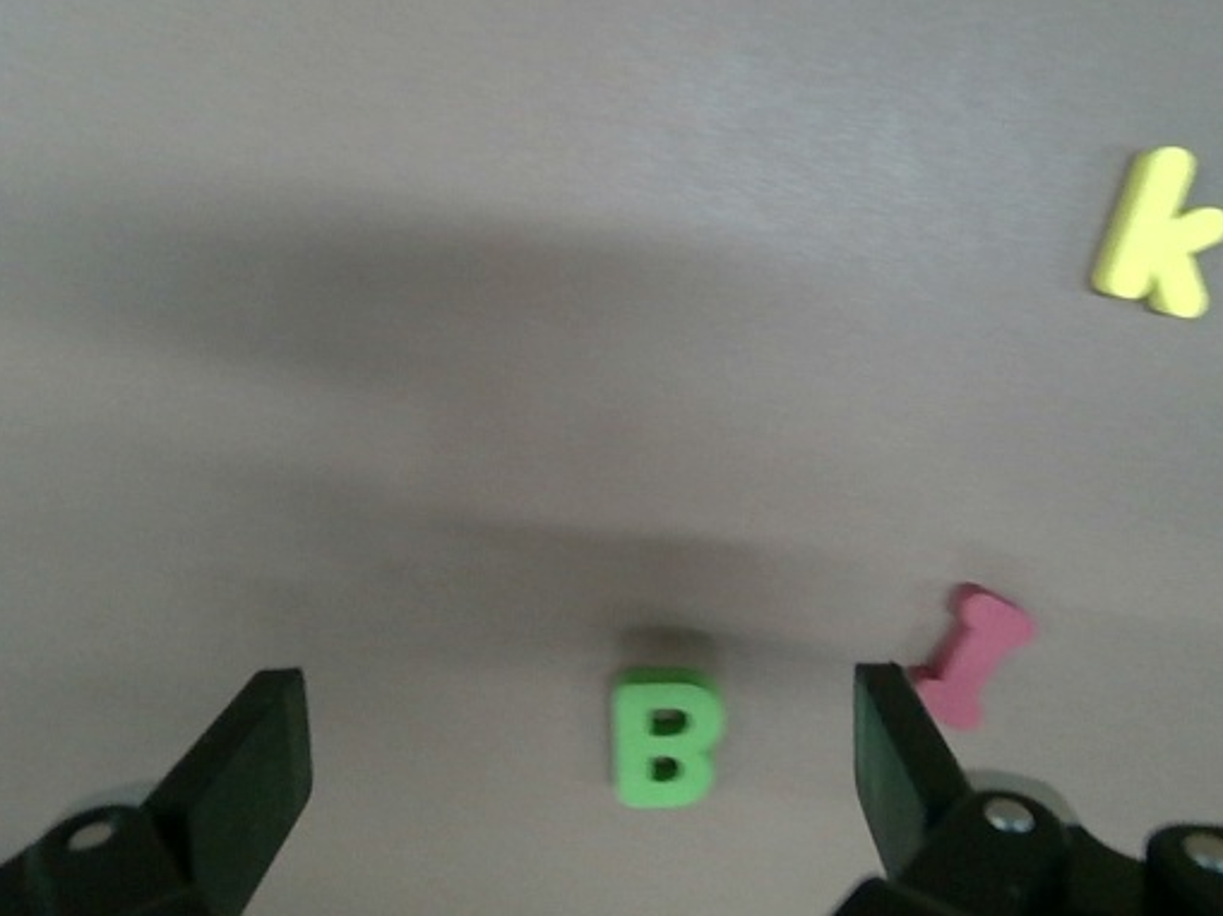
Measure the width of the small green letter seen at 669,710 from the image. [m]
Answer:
0.024
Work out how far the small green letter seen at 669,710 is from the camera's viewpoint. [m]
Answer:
0.218
